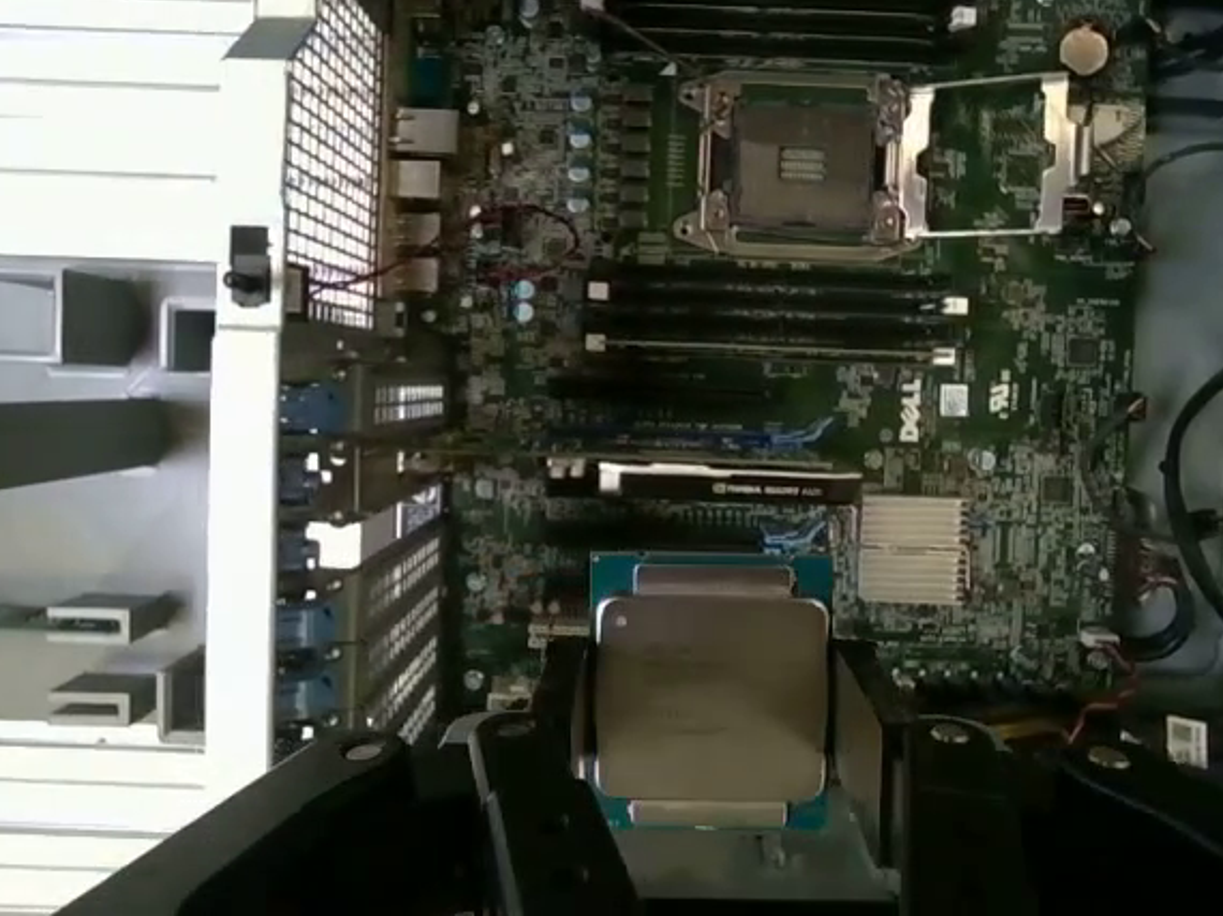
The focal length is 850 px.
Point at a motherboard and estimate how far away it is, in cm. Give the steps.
Location: (803, 299)
Endpoints: (440, 331), (1129, 326)
Size in pixels = √((1129 - 440)² + (331 - 326)²) = 689 px
Real size ≈ 29.0 cm
Distance from the camera = focal length · real size / size in pixels = 850 · 29.0 / 689 = 35.8 cm
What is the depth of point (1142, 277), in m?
0.37
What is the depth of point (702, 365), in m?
0.35
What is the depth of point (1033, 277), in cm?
35.4
